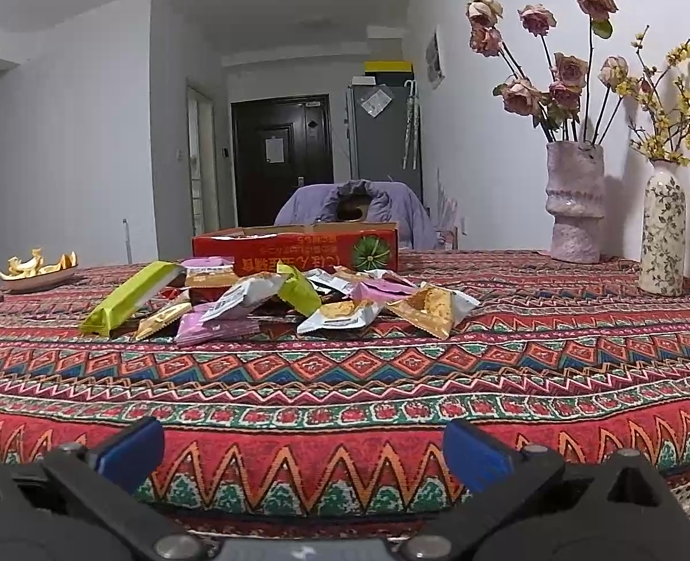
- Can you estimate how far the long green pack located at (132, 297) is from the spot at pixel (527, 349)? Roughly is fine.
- 15 inches
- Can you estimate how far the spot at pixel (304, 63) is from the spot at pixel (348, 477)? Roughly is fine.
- 208 inches
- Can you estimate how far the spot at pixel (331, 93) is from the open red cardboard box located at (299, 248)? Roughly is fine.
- 185 inches
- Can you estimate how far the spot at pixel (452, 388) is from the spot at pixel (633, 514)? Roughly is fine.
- 8 inches
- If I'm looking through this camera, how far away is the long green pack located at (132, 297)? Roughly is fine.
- 17 inches
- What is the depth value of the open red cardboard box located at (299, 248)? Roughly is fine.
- 25 inches
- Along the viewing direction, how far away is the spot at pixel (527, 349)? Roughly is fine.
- 13 inches
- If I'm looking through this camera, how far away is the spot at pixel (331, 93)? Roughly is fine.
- 188 inches
